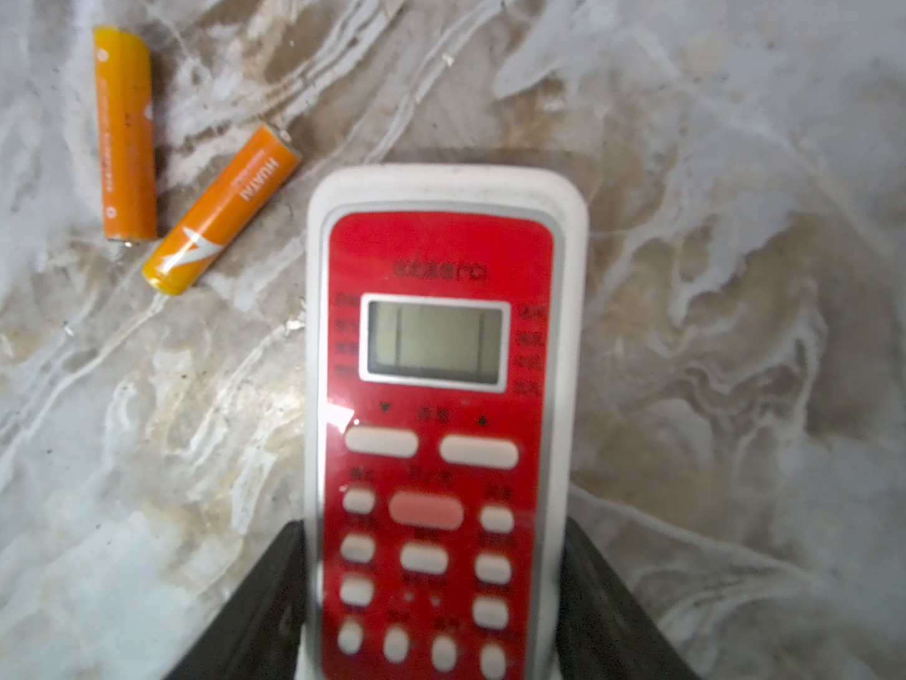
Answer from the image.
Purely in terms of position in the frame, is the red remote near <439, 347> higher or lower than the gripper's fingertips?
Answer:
higher
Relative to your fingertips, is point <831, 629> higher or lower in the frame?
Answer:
lower
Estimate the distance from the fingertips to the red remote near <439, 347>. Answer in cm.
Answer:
4.7 centimeters
